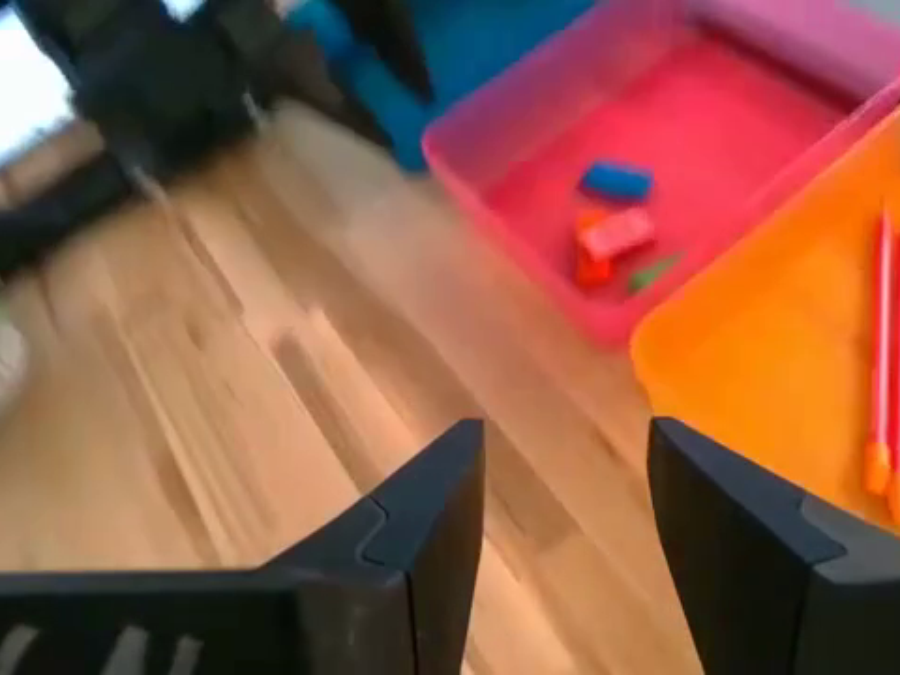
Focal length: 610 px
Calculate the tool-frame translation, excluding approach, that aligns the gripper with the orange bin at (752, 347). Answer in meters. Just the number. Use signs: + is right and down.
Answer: 0.128, 0.074
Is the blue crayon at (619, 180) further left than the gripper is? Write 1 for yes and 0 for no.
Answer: 0
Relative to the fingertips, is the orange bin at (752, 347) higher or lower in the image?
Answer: higher
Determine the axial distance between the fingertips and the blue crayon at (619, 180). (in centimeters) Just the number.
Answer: 33.8
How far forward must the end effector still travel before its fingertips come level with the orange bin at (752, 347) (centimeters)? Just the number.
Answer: 23.6
